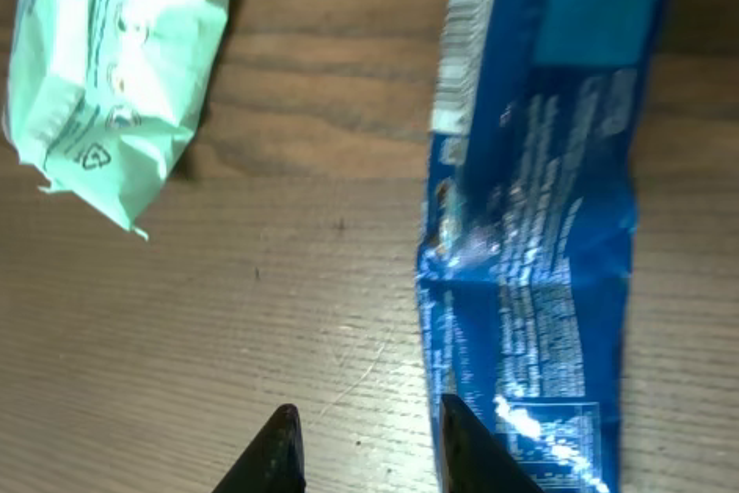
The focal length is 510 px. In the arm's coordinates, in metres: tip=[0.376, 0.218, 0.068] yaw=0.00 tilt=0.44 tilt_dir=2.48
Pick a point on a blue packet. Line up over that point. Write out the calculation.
Blue packet: at (546, 36)
Where the gripper would land: (422, 352)
Gap right in the image ~ 0.028 m
Gap up in the image ~ 0.080 m
Image right, in the arm's axes = (cos(yaw), sin(yaw)) = (cos(0.00), sin(0.00)) = (1.000, 0.000)
Image up, in the arm's axes = (-sin(yaw), cos(yaw)) = (0.000, 1.000)
Move = gap right * image right + gap up * image up = 0.028 * (1.000, 0.000) + 0.080 * (0.000, 1.000) = (0.028, 0.080) m
Target = tip + move = (0.376, 0.218) + (0.028, 0.080) = (0.404, 0.298) m
Distance to move = sqrt(0.028**2 + 0.080**2) = 0.085 m
Already lined up (within 0.02 m)? 0.085 >= 0.02, so no
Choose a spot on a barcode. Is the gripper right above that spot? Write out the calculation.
Barcode: at (471, 2)
Where the gripper would land: (422, 352)
Gap right in the image ~ 0.011 m
Gap up in the image ~ 0.089 m
Image right, in the arm's axes = (cos(yaw), sin(yaw)) = (cos(0.00), sin(0.00)) = (1.000, 0.000)
Image up, in the arm's axes = (-sin(yaw), cos(yaw)) = (0.000, 1.000)
Move = gap right * image right + gap up * image up = 0.011 * (1.000, 0.000) + 0.089 * (0.000, 1.000) = (0.011, 0.089) m
Target = tip + move = (0.376, 0.218) + (0.011, 0.089) = (0.387, 0.307) m
Distance to move = sqrt(0.011**2 + 0.089**2) = 0.090 m
Lined up (within 0.02 m)? 0.090 >= 0.02, so no
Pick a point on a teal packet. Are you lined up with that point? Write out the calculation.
Teal packet: at (118, 36)
Where the gripper would land: (422, 352)
Gap right in the image ~ -0.092 m
Gap up in the image ~ 0.090 m
Image right, in the arm's axes = (cos(yaw), sin(yaw)) = (cos(0.00), sin(0.00)) = (1.000, 0.000)
Image up, in the arm's axes = (-sin(yaw), cos(yaw)) = (0.000, 1.000)
Move = gap right * image right + gap up * image up = -0.092 * (1.000, 0.000) + 0.090 * (0.000, 1.000) = (-0.092, 0.090) m
Target = tip + move = (0.376, 0.218) + (-0.092, 0.090) = (0.284, 0.308) m
Distance to move = sqrt((-0.092)**2 + 0.090**2) = 0.129 m
Lined up (within 0.02 m)? 0.129 >= 0.02, so no
